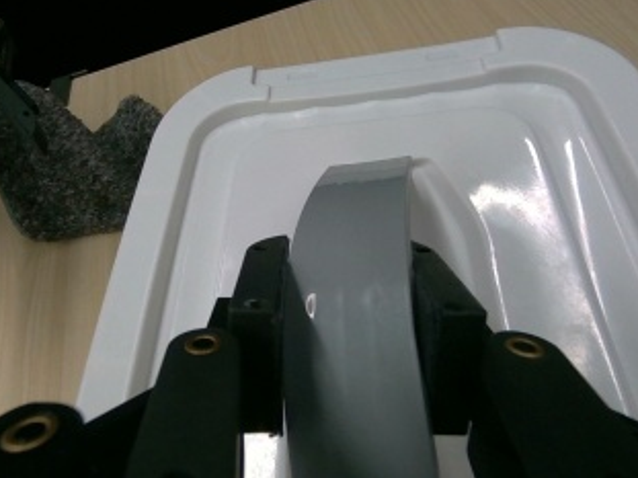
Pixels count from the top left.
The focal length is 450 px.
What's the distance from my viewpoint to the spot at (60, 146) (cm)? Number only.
28.6
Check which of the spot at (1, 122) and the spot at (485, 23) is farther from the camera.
spot at (485, 23)
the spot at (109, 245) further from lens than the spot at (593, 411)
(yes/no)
yes
